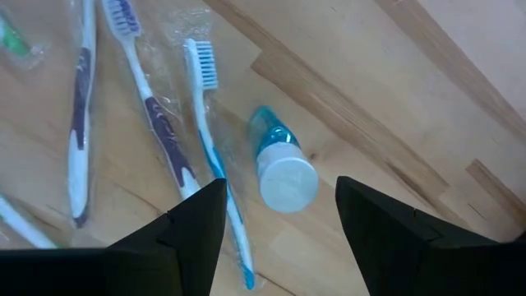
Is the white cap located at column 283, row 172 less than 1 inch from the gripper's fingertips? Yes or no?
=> yes
